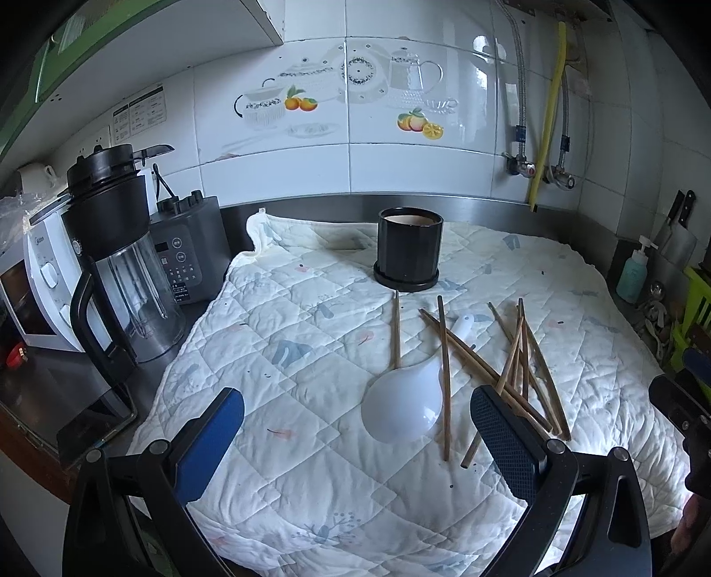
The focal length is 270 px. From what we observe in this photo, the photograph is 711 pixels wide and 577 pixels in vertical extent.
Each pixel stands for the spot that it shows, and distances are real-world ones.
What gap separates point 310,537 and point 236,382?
0.597ft

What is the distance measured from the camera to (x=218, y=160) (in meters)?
0.462

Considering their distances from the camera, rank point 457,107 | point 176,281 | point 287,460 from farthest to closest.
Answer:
point 457,107, point 176,281, point 287,460

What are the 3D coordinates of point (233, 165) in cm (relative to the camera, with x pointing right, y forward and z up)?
(-25.5, 47.4, 29.8)

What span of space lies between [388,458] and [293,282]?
326 millimetres

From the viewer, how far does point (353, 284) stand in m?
0.439

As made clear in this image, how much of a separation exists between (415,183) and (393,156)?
0.076m

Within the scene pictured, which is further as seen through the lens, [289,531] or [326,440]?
[326,440]

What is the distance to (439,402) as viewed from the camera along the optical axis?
24.9 cm

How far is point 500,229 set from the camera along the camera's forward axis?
0.562 m

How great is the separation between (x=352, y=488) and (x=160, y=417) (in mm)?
219

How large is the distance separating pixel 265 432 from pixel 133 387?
0.222 metres

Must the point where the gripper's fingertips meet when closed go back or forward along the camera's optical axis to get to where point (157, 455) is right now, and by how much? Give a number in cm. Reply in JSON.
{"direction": "back", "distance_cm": 7.3}

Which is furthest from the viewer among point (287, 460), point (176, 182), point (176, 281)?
point (176, 182)

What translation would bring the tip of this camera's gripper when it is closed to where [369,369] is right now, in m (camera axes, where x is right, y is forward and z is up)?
(0.015, 0.164, -0.032)

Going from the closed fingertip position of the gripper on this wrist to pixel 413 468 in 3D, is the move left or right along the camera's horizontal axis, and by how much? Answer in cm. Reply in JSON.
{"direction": "right", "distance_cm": 4.8}

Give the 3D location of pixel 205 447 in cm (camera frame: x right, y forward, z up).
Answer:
(-5.0, 7.2, -4.6)

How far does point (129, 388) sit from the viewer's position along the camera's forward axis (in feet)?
0.862

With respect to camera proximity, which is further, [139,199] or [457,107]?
[457,107]

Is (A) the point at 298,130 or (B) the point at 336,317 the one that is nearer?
(B) the point at 336,317

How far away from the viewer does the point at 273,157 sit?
0.476 meters

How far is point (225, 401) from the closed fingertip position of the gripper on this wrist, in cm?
6.3

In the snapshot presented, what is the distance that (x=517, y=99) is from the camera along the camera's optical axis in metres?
0.399

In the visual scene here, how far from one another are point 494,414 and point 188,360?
34.0cm

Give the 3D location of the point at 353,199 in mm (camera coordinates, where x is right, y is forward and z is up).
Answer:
(-5, 521, 219)

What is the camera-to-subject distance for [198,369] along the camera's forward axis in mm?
287

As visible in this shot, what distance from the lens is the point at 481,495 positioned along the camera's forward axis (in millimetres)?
171
